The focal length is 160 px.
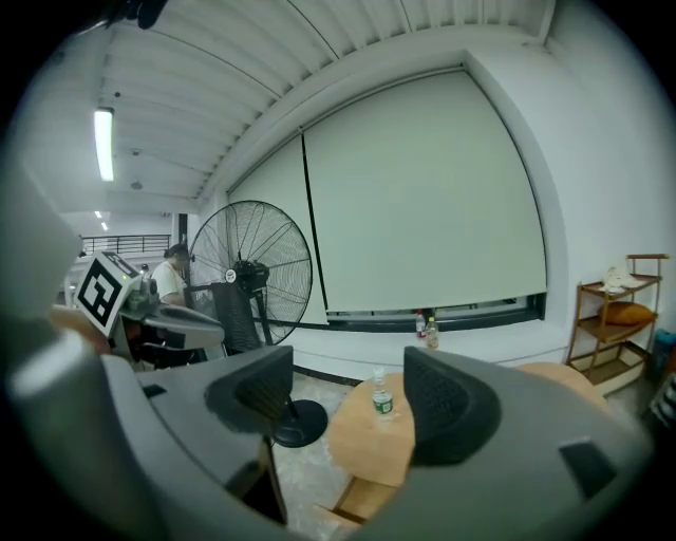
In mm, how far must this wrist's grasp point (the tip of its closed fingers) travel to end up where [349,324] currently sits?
1497

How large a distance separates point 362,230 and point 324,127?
45.90 inches

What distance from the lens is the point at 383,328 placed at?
1338 mm

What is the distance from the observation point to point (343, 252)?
1.301 m

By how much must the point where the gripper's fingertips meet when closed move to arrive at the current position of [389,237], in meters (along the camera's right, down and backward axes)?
(0.341, -0.297, -1.015)

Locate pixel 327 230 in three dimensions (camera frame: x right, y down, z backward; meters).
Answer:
(-0.130, -0.345, -1.353)

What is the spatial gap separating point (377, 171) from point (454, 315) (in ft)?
4.315

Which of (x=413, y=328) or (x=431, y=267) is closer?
(x=431, y=267)

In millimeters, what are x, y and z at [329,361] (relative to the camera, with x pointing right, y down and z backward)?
(-118, 767, -1239)

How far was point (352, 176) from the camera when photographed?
47.35 inches

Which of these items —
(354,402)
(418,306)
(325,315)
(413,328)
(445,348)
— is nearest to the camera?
(354,402)

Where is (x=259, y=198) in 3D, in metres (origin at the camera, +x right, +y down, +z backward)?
(-1.062, -0.923, -1.793)

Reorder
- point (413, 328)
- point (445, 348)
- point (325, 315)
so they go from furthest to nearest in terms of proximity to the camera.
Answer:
point (325, 315), point (413, 328), point (445, 348)

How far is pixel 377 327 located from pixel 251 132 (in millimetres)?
2613

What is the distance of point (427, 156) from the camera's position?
36.39 inches

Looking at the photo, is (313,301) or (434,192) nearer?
(434,192)

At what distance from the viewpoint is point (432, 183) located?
93.8cm

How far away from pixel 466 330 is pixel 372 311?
745 mm

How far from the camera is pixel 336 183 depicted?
127.3 cm

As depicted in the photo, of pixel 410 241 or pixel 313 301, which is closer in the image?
pixel 410 241

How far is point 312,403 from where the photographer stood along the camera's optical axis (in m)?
0.991

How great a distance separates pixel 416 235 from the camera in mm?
1032

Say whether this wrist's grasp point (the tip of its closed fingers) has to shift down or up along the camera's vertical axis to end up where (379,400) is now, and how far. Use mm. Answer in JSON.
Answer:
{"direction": "down", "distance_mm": 352}

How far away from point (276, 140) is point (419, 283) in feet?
7.012

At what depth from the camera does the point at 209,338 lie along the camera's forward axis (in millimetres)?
147

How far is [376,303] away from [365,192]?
2.851 feet

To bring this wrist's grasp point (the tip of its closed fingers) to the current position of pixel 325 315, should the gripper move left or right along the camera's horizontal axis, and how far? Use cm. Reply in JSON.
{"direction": "left", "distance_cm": 15.2}
